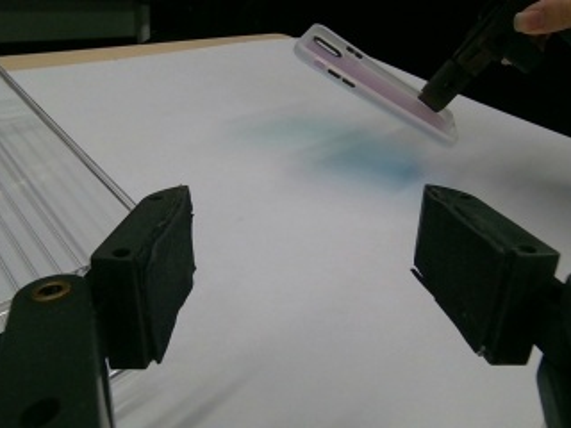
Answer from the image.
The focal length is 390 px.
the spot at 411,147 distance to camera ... 16.1 inches
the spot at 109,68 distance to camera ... 16.6 inches
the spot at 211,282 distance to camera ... 8.7 inches
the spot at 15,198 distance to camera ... 9.5 inches
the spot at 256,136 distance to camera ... 14.3 inches
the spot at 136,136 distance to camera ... 12.8 inches
